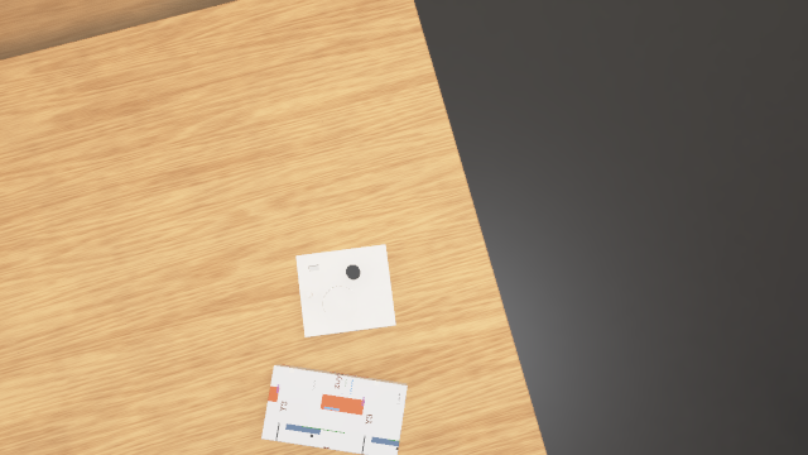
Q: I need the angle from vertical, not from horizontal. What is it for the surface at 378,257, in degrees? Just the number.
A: 90
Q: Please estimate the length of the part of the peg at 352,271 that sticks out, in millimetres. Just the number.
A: 22
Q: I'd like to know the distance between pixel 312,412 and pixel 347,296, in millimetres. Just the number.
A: 179
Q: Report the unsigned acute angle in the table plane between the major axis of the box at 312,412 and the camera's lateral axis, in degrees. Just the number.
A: 9
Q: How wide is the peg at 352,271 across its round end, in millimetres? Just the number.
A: 20
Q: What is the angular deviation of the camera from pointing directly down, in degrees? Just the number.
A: 9
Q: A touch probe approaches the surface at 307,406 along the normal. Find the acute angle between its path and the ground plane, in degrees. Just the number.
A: 90
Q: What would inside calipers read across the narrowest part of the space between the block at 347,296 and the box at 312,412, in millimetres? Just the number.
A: 44
